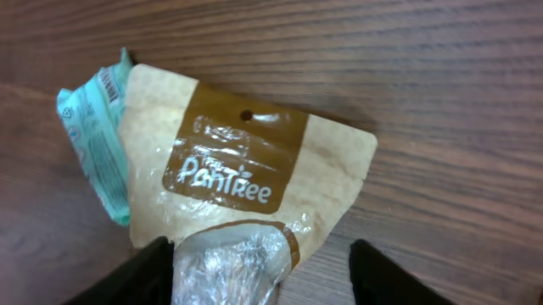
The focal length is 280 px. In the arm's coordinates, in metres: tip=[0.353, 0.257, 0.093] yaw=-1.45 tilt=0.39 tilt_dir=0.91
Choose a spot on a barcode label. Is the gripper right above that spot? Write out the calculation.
Barcode label: at (104, 75)
Spot straight below the gripper: (303, 191)
Offset right in the picture ≈ -0.154 m
Offset up in the picture ≈ 0.072 m
Picture right, in the arm's axes = (cos(yaw), sin(yaw)) = (cos(-1.45), sin(-1.45)) = (0.121, -0.993)
Picture up, in the arm's axes = (-sin(yaw), cos(yaw)) = (0.993, 0.121)
Move = offset right × picture right + offset up × picture up = -0.154 × (0.121, -0.993) + 0.072 × (0.993, 0.121) = (0.053, 0.162) m
New position = tip + move = (0.353, 0.257) + (0.053, 0.162) = (0.406, 0.419) m
Length of the move = √(0.053² + 0.162²) = 0.170 m
Lined up (within 0.02 m)? 0.170 ≥ 0.02, so no
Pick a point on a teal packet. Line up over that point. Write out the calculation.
Teal packet: at (91, 106)
Spot straight below the gripper: (303, 191)
Offset right in the picture ≈ -0.167 m
Offset up in the picture ≈ 0.049 m
Picture right, in the arm's axes = (cos(yaw), sin(yaw)) = (cos(-1.45), sin(-1.45)) = (0.121, -0.993)
Picture up, in the arm's axes = (-sin(yaw), cos(yaw)) = (0.993, 0.121)
Move = offset right × picture right + offset up × picture up = -0.167 × (0.121, -0.993) + 0.049 × (0.993, 0.121) = (0.028, 0.172) m
New position = tip + move = (0.353, 0.257) + (0.028, 0.172) = (0.381, 0.429) m
Length of the move = √(0.028² + 0.172²) = 0.174 m
Lined up before the move (within 0.02 m)? 0.174 ≥ 0.02, so no
